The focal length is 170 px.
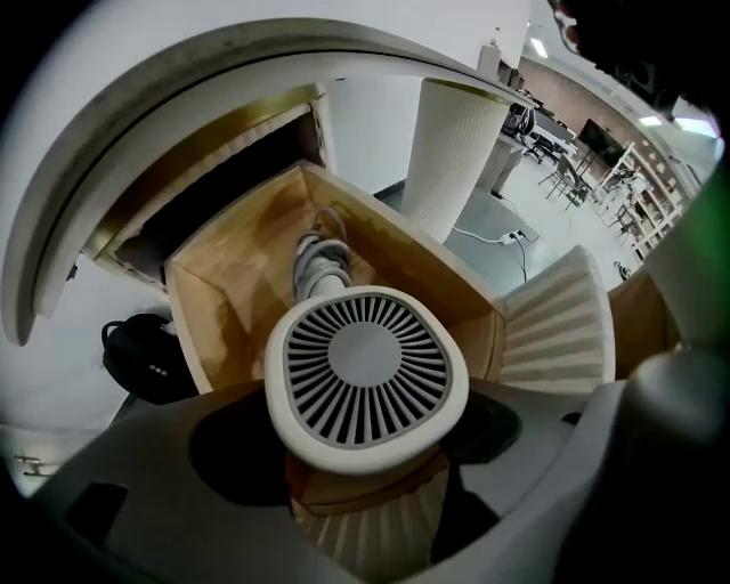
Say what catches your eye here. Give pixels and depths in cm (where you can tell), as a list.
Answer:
- white hair dryer [365,378]
- open wooden drawer [229,286]
- white ribbed column [456,161]: 42.5 cm
- black bag [143,355]

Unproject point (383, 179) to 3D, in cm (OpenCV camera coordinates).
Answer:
(12.4, -67.4, 92.1)

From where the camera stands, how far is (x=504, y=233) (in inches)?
35.25

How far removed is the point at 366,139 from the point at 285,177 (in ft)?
2.41

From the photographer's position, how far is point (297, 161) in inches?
7.76

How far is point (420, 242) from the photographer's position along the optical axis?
0.13 m

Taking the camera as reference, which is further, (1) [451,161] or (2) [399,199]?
(2) [399,199]

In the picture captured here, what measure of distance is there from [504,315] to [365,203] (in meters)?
0.15

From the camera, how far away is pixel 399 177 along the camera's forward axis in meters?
0.98

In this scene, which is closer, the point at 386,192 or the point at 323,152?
the point at 323,152

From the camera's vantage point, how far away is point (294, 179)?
7.73 inches

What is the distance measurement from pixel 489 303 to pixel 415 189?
0.64m

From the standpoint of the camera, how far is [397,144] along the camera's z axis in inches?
29.66

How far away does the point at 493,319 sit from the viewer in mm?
114

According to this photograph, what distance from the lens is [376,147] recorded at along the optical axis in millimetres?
712

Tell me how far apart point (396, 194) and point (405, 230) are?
1043 mm

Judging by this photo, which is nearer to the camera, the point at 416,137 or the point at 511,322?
the point at 511,322

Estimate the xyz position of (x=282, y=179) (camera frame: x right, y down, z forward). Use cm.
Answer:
(-10.3, -14.4, 18.6)
